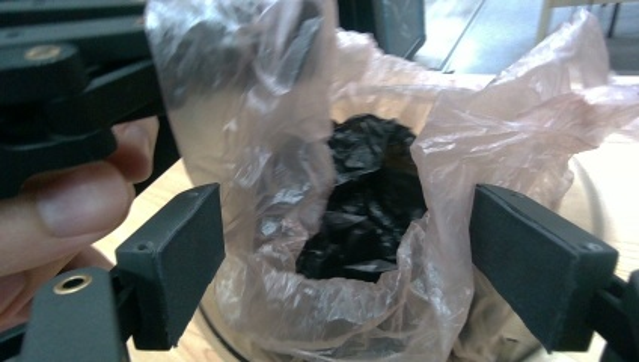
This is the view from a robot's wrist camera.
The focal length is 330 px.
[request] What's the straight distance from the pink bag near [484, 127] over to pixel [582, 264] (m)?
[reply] roughly 0.045 metres
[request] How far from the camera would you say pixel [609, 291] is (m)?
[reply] roughly 0.065 metres
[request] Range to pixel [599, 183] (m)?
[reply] roughly 0.292 metres
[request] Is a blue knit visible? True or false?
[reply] false
